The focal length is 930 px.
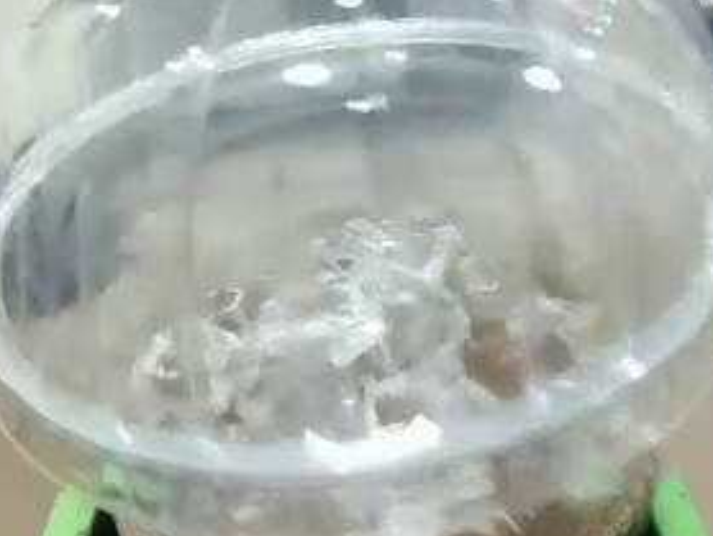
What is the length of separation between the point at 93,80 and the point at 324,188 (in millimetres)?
26

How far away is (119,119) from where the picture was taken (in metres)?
0.082

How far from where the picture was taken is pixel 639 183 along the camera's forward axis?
3.02 inches

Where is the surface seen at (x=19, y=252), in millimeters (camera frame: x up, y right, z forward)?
(1, -32, 83)

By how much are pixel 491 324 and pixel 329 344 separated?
0.013 m

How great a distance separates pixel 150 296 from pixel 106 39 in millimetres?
26

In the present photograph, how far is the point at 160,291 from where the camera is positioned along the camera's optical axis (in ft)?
0.258

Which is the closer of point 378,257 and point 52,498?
point 378,257

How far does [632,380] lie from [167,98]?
0.047m

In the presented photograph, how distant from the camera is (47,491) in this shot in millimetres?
267

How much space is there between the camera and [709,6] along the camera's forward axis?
187.2cm

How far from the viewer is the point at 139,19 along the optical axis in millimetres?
84

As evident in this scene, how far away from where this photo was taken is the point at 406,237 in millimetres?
76

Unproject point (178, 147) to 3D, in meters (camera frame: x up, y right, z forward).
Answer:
(0.010, -0.016, 0.079)

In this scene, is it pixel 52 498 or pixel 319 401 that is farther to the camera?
pixel 52 498

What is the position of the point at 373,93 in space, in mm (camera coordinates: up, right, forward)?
(15, 1, 77)

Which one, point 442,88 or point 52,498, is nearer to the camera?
point 442,88

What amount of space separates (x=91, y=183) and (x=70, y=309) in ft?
0.037

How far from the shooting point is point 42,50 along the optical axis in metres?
0.088

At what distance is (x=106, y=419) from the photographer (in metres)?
0.077
